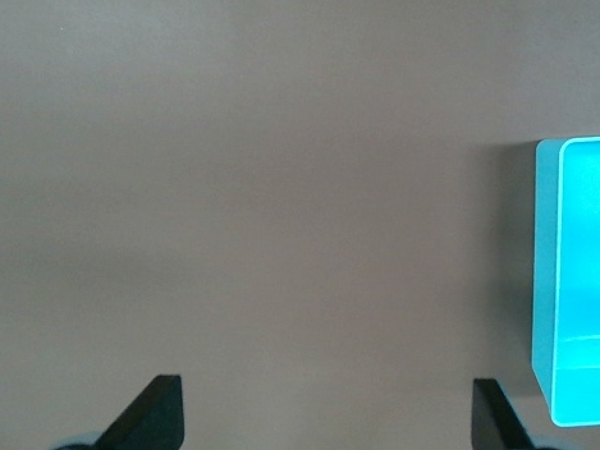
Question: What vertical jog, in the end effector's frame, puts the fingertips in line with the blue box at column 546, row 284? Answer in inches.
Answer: Down by 2.8 inches

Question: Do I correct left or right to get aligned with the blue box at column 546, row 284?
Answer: Right

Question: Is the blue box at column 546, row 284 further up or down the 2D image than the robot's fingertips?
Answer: Up

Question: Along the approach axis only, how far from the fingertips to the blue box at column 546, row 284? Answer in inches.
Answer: 15.2 inches

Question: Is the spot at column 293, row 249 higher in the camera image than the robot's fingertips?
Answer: Yes

